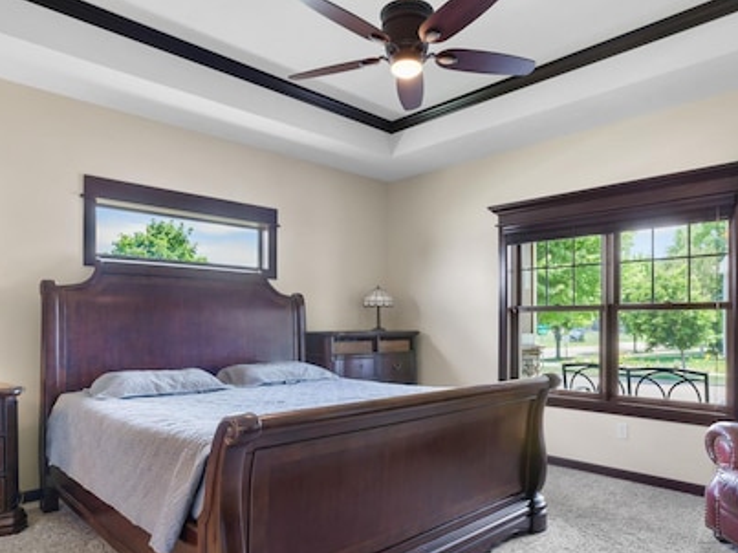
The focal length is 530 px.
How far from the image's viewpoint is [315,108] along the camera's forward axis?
4.56 meters

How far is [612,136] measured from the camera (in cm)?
428

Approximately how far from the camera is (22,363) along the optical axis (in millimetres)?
3452

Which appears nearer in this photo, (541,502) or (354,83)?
(541,502)

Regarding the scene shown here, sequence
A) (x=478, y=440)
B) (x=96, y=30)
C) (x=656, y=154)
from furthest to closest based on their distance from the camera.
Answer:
1. (x=656, y=154)
2. (x=96, y=30)
3. (x=478, y=440)

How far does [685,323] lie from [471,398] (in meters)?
2.36

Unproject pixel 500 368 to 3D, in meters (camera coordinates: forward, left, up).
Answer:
(4.82, -1.21, -0.87)

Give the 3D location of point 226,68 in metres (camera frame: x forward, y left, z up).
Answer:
(3.93, 1.04, 1.50)

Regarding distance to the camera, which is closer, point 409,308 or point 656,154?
point 656,154

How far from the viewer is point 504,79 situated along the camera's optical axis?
4.21m

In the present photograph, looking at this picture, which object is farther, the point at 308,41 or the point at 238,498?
the point at 308,41

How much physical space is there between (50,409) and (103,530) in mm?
1159

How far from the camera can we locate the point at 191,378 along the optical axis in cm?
361

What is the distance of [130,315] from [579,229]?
3.62 metres

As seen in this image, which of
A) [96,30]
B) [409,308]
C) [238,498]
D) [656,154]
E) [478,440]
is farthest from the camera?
[409,308]

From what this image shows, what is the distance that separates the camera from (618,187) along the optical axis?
417 centimetres

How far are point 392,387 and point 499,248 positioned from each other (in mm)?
1940

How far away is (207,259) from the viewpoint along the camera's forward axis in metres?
4.47

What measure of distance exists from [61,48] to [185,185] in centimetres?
135

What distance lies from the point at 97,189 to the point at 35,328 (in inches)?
42.5

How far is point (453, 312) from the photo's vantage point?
526 centimetres

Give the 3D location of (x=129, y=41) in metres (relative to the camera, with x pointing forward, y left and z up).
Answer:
(3.47, 1.54, 1.50)

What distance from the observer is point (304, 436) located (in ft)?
6.14
